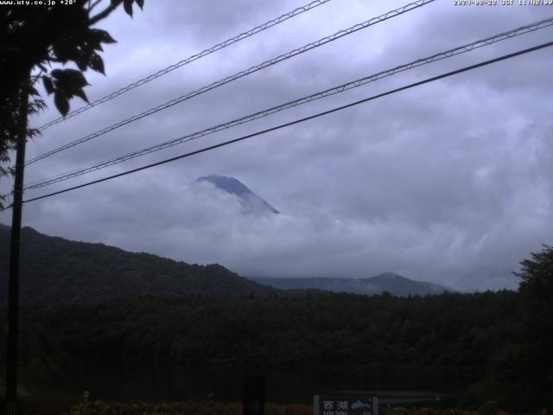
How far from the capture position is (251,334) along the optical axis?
76875 mm

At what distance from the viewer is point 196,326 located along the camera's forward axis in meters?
78.7

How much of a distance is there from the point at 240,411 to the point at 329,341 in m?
57.8

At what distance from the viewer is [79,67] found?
4.56 metres

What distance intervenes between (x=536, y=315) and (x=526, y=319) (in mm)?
630

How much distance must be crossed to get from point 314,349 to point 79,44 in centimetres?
7163

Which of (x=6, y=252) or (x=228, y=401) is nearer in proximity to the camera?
(x=228, y=401)

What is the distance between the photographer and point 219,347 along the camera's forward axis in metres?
75.1

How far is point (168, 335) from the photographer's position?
7738cm

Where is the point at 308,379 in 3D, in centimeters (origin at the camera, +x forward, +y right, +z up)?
(5688, 244, -1336)

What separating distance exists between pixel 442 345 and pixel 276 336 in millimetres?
17308

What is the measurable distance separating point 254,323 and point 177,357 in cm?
958

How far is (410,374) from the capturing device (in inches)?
2603

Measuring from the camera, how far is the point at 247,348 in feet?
239

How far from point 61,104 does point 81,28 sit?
0.49 m

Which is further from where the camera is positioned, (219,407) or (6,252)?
(6,252)

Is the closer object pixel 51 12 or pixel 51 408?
pixel 51 12

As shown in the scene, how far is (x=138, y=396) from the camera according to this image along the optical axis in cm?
3506

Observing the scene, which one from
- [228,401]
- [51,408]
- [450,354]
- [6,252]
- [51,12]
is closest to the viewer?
[51,12]

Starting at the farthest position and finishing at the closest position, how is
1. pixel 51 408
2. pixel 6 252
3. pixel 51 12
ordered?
pixel 6 252
pixel 51 408
pixel 51 12

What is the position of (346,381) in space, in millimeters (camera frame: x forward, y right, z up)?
(56406, 5347, -13385)

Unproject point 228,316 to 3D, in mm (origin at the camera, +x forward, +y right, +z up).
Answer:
(79750, -5212, -11787)

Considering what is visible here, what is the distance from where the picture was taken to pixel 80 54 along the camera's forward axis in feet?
14.9
